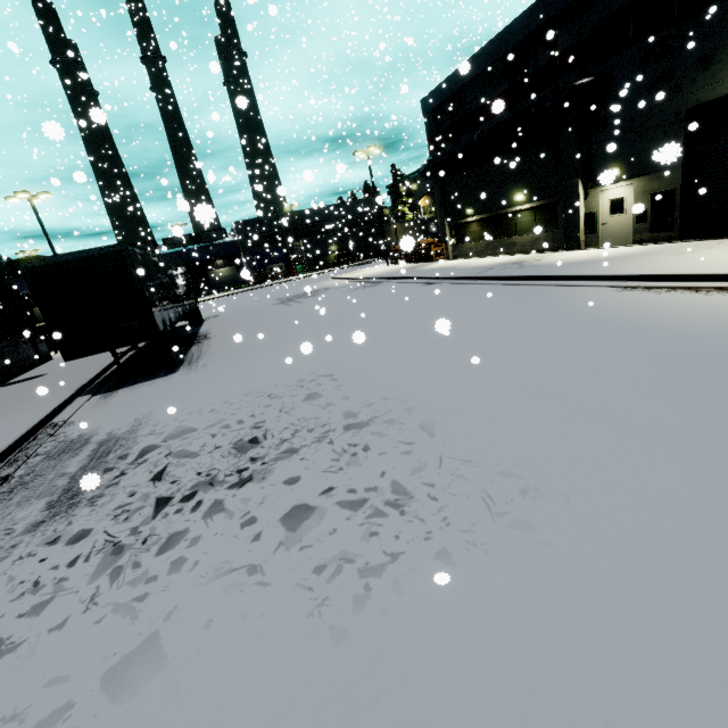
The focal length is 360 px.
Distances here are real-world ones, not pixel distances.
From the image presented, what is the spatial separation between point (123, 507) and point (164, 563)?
1.62 m

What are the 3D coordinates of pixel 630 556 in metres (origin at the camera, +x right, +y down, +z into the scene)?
(1.96, 1.42, 2.68)

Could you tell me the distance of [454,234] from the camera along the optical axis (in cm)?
2691

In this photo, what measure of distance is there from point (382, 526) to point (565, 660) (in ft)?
5.52

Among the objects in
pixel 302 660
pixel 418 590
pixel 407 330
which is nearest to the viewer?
pixel 302 660

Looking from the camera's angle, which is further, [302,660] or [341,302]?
[341,302]

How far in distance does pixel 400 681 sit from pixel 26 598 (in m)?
3.77

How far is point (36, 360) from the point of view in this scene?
1866 centimetres

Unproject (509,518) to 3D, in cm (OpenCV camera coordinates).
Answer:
(130, 138, 326)

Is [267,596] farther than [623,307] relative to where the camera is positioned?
No

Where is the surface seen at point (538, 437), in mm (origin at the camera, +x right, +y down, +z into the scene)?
(2059, 865, 4293)

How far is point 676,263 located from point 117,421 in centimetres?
1515

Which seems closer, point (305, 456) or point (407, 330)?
point (305, 456)

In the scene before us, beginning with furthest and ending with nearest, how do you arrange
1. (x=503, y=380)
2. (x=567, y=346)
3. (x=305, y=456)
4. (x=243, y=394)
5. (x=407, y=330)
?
(x=407, y=330), (x=243, y=394), (x=567, y=346), (x=503, y=380), (x=305, y=456)

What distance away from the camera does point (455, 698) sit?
209 centimetres

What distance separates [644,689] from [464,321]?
8.84 meters

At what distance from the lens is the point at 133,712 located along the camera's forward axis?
94.1 inches

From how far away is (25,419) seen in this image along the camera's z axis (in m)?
9.02

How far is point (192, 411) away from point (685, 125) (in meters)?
18.7

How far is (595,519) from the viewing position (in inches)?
120

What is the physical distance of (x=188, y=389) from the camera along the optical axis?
9477mm

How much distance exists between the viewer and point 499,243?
905 inches

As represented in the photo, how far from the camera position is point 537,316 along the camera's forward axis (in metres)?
9.09
